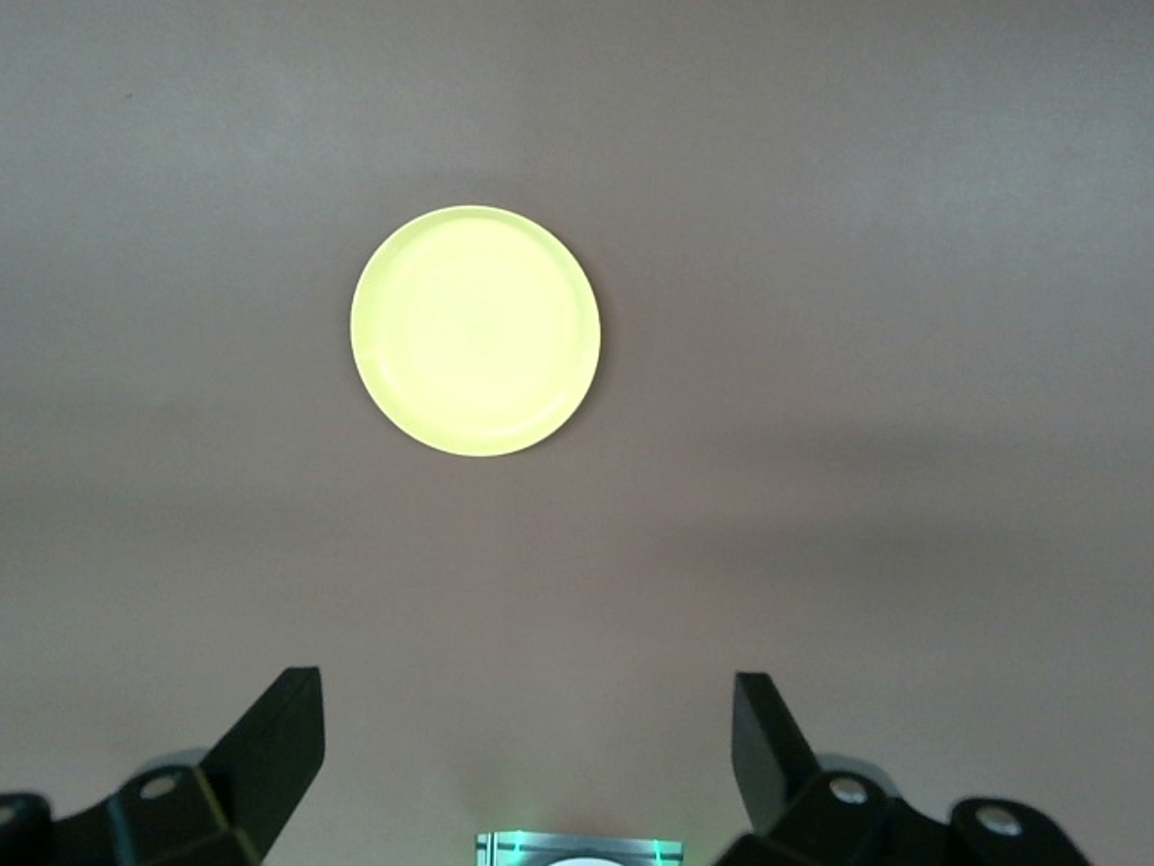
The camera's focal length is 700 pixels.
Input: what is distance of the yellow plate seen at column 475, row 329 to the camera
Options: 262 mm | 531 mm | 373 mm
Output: 531 mm
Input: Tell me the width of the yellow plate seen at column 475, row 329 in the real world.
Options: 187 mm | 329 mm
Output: 187 mm
